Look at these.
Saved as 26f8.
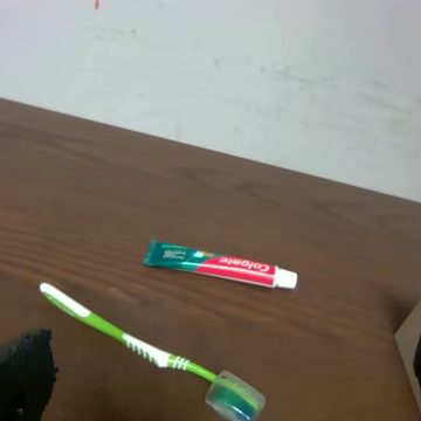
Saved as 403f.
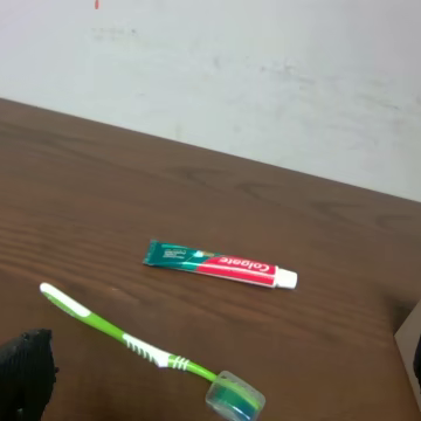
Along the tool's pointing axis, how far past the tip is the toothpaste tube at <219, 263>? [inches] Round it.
9 in.
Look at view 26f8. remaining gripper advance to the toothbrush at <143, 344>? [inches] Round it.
5 in.
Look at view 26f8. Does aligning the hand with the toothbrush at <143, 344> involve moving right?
No.
